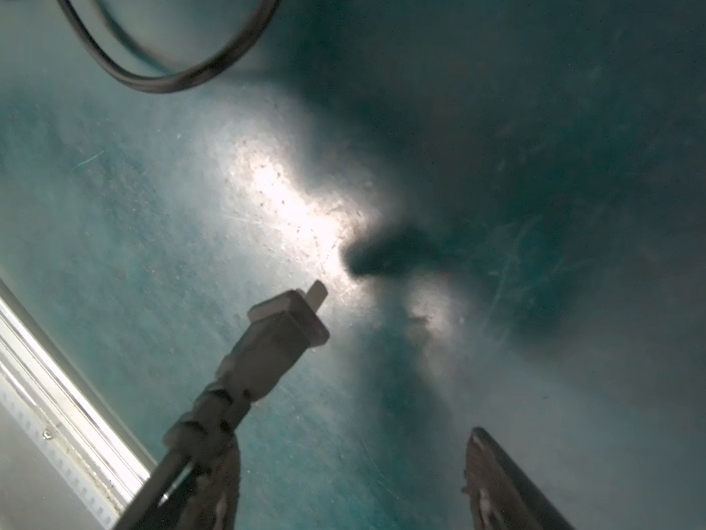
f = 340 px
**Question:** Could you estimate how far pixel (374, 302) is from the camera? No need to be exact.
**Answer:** Pixel (374, 302) has a depth from the camera of 0.13 metres.

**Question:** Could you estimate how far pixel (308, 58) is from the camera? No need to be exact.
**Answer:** Pixel (308, 58) has a depth from the camera of 0.11 metres.

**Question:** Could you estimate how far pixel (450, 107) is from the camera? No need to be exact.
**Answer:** Pixel (450, 107) has a depth from the camera of 0.10 metres.

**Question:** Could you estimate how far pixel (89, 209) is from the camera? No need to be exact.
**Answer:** Pixel (89, 209) has a depth from the camera of 0.19 metres.

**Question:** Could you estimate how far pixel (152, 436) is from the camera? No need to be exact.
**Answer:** Pixel (152, 436) has a depth from the camera of 0.23 metres.

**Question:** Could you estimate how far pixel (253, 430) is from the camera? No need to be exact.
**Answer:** Pixel (253, 430) has a depth from the camera of 0.19 metres.

